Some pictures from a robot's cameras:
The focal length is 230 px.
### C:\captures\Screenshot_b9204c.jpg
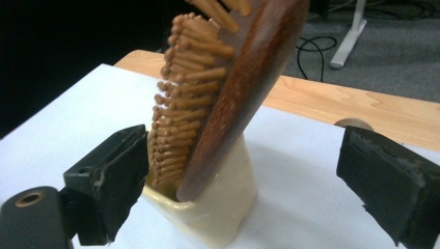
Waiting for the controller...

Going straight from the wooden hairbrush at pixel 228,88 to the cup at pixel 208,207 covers 4in.
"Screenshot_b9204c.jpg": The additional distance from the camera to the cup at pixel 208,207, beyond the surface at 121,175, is 3in.
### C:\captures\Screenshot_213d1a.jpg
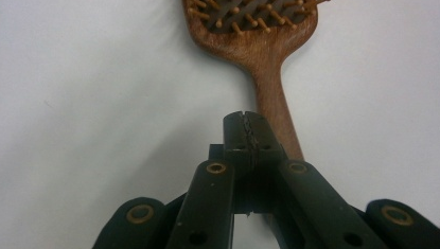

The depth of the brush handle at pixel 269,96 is 5in.
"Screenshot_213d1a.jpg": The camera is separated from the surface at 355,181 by 6in.
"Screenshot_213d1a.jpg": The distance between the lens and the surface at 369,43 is 6in.
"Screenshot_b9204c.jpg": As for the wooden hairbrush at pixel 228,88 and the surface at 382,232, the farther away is the surface at 382,232.
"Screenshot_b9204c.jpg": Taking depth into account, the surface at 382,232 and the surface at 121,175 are 9in apart.
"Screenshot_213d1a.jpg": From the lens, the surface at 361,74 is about 6in away.
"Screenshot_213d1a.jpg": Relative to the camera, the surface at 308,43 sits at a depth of 6in.
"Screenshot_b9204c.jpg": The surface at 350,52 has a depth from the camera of 51in.
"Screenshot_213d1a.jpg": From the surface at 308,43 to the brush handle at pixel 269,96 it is 2in.
